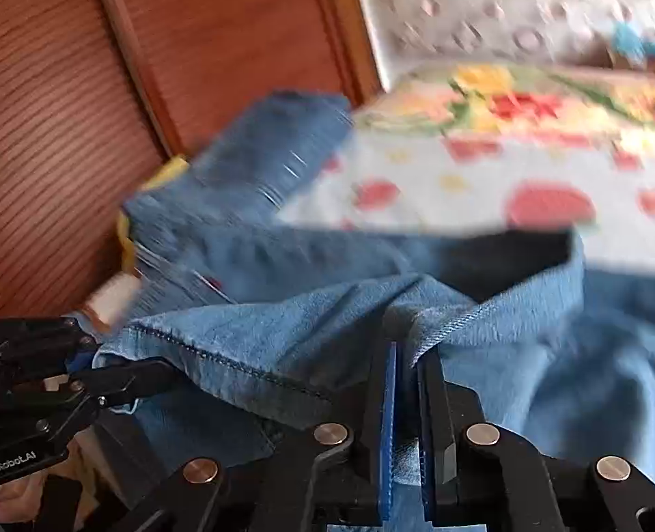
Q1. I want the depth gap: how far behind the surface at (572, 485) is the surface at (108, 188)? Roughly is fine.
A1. About 31 inches

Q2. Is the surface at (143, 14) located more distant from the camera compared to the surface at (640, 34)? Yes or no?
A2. No

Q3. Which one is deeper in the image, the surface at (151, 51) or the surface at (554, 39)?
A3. The surface at (554, 39)

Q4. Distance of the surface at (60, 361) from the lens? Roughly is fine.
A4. About 8 inches

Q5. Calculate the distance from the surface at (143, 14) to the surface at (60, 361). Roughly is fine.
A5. About 34 inches

